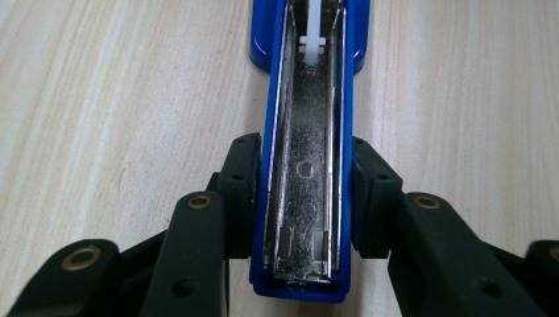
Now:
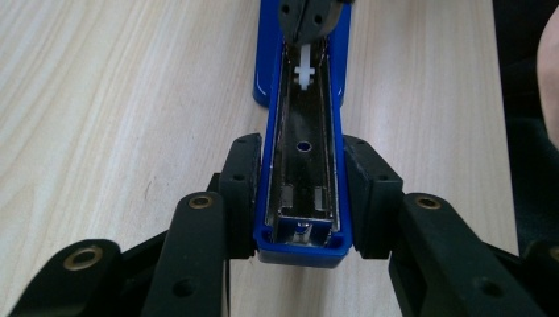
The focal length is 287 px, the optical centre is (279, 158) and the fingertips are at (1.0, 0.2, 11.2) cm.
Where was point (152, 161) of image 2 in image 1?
[125, 143]
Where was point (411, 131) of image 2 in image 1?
[452, 97]
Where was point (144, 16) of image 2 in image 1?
out of view
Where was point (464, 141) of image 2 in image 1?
[520, 109]
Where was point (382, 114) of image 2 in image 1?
[415, 76]
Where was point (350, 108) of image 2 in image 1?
[372, 69]
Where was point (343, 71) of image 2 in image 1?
[363, 29]
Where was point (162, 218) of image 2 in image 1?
[140, 214]
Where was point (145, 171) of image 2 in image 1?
[118, 154]
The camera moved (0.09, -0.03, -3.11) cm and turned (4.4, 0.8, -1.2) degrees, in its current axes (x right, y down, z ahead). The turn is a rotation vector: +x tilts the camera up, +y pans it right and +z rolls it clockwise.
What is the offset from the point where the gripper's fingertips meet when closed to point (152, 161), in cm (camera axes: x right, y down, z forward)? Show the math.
Same point in image 1: (125, 143)
Lens distortion: small
Corrected for the turn = (125, 143) rotated by (-4.4, -0.8, 1.2) degrees = (120, 162)
Shift in x = 120 - 152 = -32 px
Pixels from centre = 120 - 279 = -159 px
Depth = (focal length * move right - pixels from centre * move ahead) / shift = (287 * 0.09 - (-159) * (-3.11)) / (-32) = (25.83 - 494.49) / (-32) = -468.66 / (-32) = 14.6 cm
Right of the camera = (x - centre x) * depth / focal length = (152 - 279) * 14.6 / 287 = -6.5 cm
Down from the camera = (y - centre y) * depth / focal length = (161 - 158) * 14.6 / 287 = 0.2 cm
Offset = (right, down, depth) - fingertips = (-6.5, 0.2, 14.6) - (1.0, 0.2, 11.2) = (-7.5, 0.0, 3.4) cm
Would closing now pinch that exact spot? no
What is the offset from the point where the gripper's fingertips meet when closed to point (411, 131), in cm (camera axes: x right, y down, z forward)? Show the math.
Same point in image 1: (452, 97)
Lens distortion: small
Corrected for the turn = (452, 97) rotated by (-4.4, -0.8, 1.2) degrees = (445, 124)
Shift in x = 445 - 411 = 34 px
Pixels from centre = 445 - 279 = 166 px
Depth = (focal length * move right - pixels from centre * move ahead) / shift = (287 * 0.09 - 166 * (-3.11)) / 34 = (25.83 - (-516.26)) / 34 = 542.09 / 34 = 15.9 cm
Right of the camera = (x - centre x) * depth / focal length = (411 - 279) * 15.9 / 287 = 7.3 cm
Down from the camera = (y - centre y) * depth / focal length = (131 - 158) * 15.9 / 287 = -1.5 cm
Offset = (right, down, depth) - fingertips = (7.3, -1.5, 15.9) - (1.0, 0.2, 11.2) = (6.3, -1.7, 4.7) cm
Would closing now pinch that exact spot? no
